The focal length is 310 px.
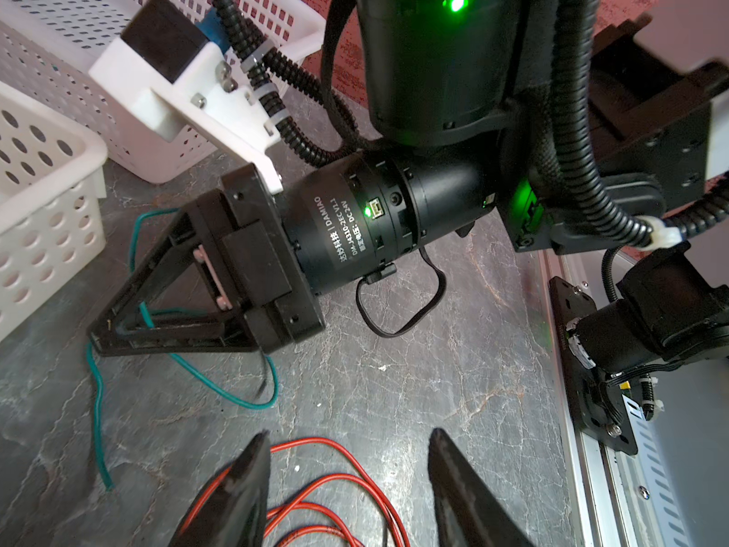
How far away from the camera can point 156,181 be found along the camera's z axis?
0.800ft

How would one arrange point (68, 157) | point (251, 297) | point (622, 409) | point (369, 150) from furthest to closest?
point (622, 409), point (68, 157), point (369, 150), point (251, 297)

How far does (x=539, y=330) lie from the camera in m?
0.38

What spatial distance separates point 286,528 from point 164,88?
21.6cm

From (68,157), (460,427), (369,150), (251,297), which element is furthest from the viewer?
(460,427)

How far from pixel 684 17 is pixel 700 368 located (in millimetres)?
589

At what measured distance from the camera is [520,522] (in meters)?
0.24

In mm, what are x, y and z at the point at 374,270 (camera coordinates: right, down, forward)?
(4, -1, 147)

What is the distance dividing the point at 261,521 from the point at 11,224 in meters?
0.15

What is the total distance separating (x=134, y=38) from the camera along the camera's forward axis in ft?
0.39

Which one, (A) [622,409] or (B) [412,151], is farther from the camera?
(A) [622,409]

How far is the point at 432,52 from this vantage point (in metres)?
0.09

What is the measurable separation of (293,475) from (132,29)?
8.85 inches

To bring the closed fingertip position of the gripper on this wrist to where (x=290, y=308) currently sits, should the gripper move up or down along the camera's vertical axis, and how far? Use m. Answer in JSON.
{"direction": "up", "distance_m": 0.037}

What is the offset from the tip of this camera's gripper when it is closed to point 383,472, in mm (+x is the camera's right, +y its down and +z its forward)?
(17, 77, 116)

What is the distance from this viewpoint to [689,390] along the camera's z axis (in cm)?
44.2

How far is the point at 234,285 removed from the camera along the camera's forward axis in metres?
0.12

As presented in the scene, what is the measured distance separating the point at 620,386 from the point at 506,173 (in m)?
0.39

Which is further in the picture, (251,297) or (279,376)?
(279,376)

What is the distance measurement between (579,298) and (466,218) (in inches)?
15.22

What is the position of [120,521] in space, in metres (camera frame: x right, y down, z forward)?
(-0.119, 0.113, 0.144)

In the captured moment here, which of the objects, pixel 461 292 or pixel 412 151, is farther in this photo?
pixel 461 292

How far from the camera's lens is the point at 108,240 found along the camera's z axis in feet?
0.69

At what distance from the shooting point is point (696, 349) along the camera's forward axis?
27.2 cm

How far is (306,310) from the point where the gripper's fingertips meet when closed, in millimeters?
46

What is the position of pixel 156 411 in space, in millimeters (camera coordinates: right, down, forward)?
(-121, 75, 173)

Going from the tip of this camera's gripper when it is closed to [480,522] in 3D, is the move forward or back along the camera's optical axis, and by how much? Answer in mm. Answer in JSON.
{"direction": "back", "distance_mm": 32}
